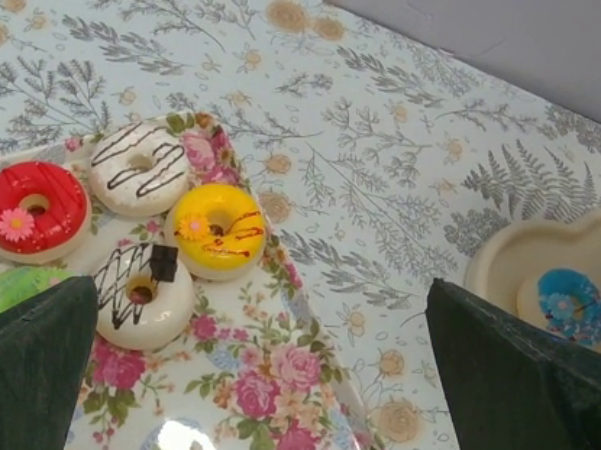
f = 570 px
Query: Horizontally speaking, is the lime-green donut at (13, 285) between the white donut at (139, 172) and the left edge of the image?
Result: yes
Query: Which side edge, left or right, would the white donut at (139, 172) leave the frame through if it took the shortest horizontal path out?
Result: left
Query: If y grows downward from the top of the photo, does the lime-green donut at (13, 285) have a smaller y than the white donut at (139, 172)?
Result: no
